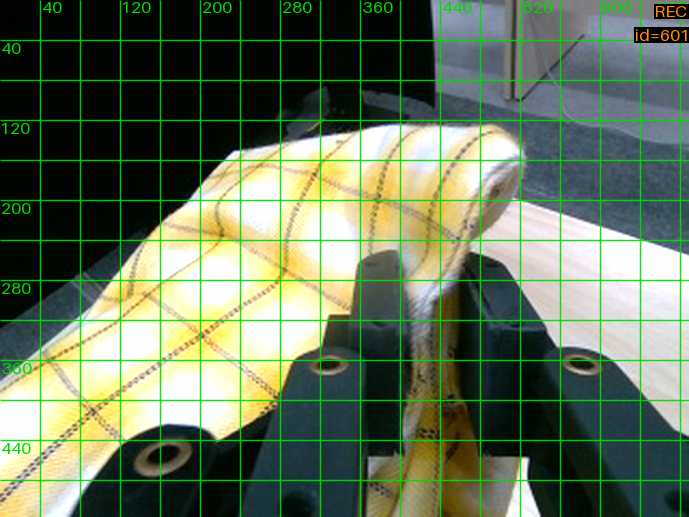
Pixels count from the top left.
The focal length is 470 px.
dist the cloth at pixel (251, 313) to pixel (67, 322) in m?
1.5 m.
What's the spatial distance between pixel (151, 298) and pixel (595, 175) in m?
1.4 m.
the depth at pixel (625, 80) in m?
1.6 m.
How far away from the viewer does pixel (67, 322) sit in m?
1.4 m.
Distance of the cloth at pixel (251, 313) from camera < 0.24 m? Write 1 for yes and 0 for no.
1
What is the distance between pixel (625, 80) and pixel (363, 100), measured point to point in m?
1.0 m.
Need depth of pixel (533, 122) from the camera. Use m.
1.6 m.
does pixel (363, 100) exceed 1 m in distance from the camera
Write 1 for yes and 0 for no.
1
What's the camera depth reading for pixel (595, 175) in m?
1.3 m.
